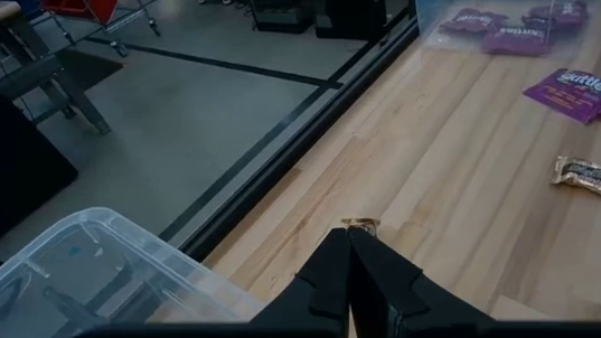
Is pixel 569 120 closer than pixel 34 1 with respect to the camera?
Yes

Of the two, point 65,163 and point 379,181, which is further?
point 65,163

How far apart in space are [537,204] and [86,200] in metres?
2.15

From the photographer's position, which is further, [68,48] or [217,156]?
[68,48]

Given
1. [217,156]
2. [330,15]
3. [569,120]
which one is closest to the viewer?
[569,120]

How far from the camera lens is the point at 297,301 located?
6.3 cm

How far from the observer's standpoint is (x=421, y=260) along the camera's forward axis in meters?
0.31

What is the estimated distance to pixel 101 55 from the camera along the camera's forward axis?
11.942 ft

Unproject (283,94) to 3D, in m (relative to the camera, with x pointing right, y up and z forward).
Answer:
(-0.102, 0.456, 2.250)

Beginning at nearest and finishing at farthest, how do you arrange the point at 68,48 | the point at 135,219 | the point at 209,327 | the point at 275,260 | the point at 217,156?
the point at 209,327
the point at 275,260
the point at 135,219
the point at 217,156
the point at 68,48

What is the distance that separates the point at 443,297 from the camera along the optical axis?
2.50 inches

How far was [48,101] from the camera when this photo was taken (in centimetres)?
279.0

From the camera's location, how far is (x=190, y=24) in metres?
3.66

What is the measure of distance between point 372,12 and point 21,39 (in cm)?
209.6

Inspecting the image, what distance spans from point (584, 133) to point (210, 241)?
40.1 cm

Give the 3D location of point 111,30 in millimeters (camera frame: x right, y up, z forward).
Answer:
(-1980, 1446, 3873)

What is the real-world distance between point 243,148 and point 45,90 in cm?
153.4

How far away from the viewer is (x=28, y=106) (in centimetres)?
279.8

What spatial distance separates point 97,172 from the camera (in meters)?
2.14

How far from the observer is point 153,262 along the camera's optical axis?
196mm

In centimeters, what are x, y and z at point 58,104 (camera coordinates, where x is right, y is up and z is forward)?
(-164.6, 43.7, 250.8)

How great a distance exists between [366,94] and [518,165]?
0.738 feet

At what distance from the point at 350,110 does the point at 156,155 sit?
1.85 meters
